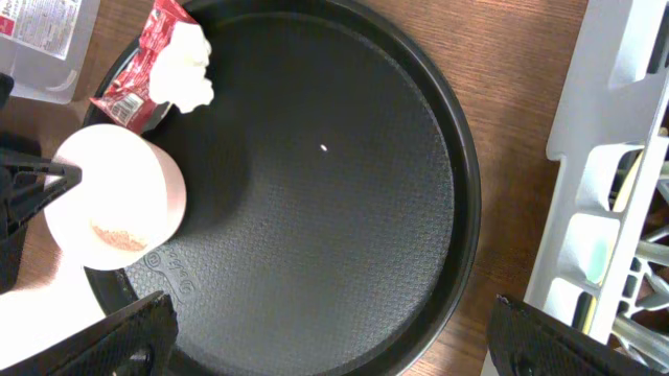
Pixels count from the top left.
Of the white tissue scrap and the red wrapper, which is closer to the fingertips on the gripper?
white tissue scrap
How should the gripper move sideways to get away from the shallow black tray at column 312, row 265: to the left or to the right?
right
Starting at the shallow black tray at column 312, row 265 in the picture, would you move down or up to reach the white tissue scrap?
up
